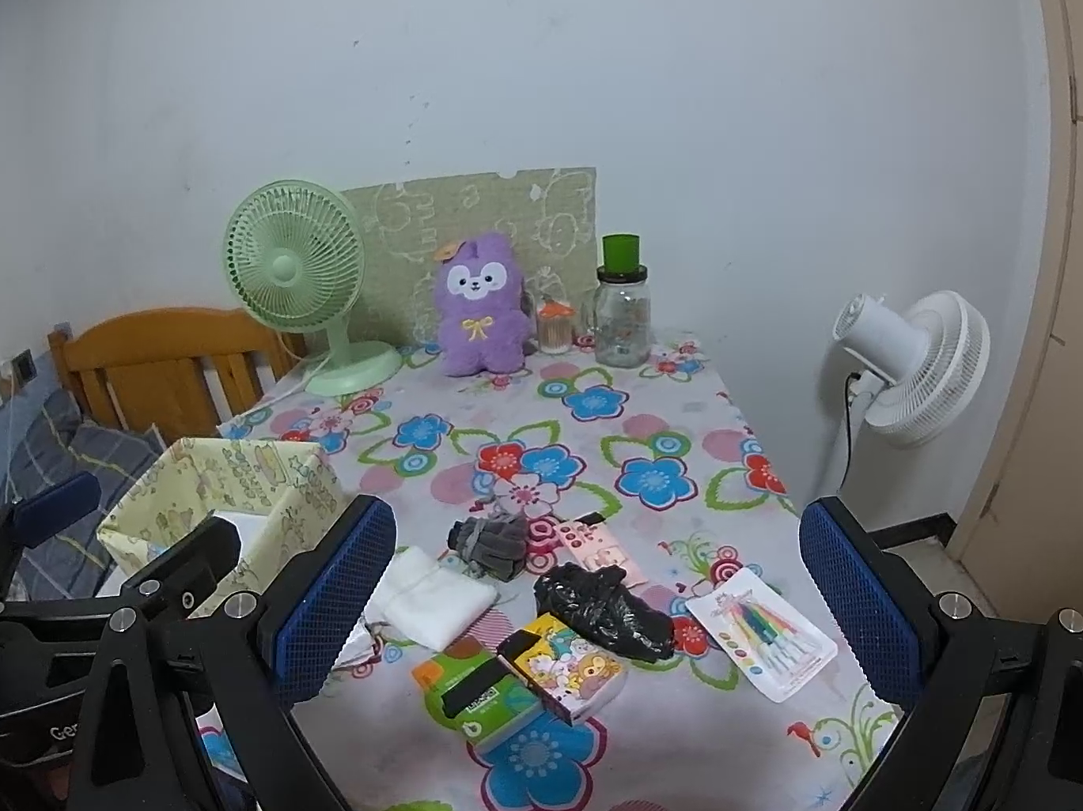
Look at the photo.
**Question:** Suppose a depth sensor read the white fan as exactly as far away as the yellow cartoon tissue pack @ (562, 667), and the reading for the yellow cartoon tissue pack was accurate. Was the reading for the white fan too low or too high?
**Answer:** too low

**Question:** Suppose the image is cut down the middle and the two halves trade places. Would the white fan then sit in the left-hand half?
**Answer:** yes

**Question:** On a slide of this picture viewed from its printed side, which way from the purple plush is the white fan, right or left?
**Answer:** right

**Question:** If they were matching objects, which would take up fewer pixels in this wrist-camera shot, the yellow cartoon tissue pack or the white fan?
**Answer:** the white fan

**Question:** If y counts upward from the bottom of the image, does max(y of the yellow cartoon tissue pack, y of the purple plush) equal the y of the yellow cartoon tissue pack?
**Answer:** no

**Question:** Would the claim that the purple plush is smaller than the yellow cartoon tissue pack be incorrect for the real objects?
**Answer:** yes

